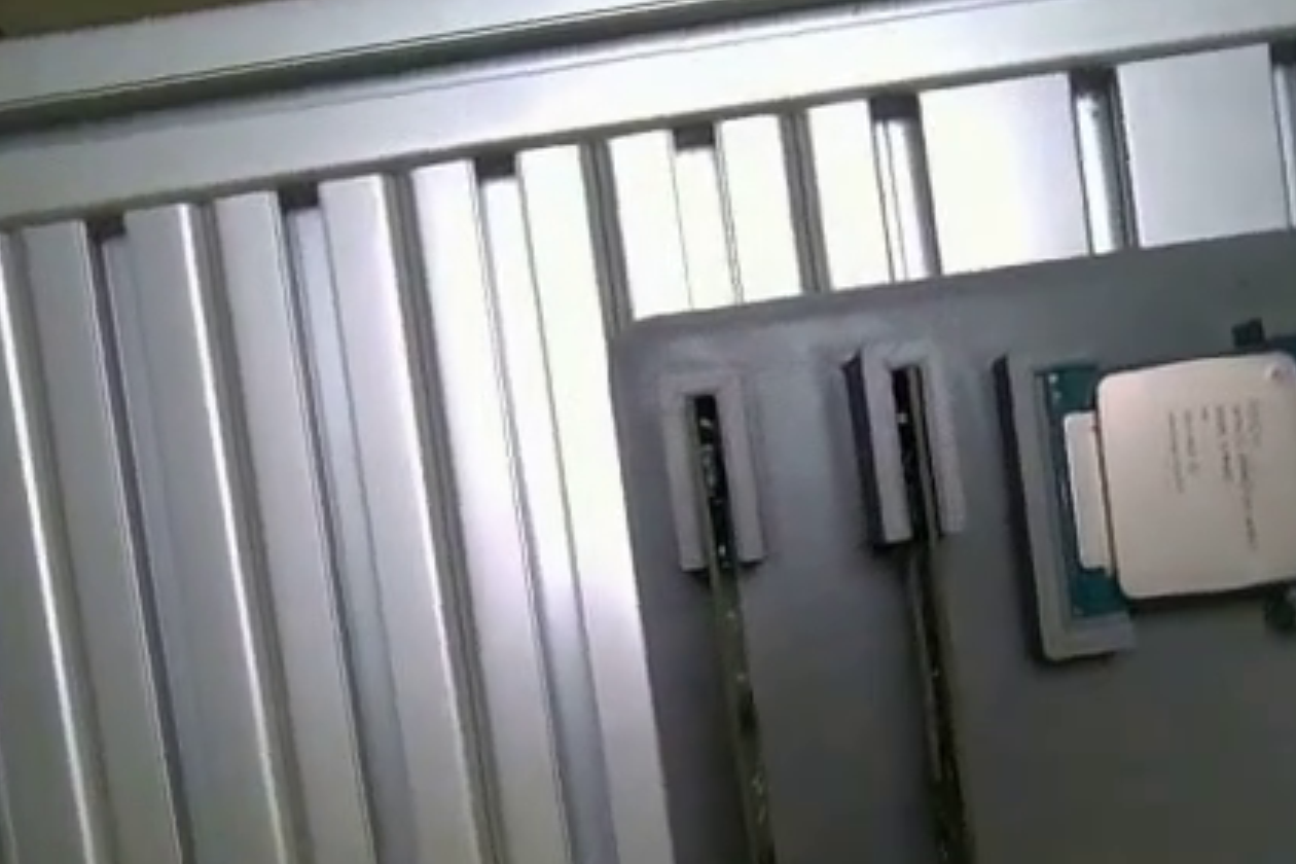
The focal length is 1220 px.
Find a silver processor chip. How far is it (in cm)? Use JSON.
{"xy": [1208, 448], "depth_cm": 22.0}
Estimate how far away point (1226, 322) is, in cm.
23.3
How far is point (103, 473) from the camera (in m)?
0.250
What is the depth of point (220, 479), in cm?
24.9
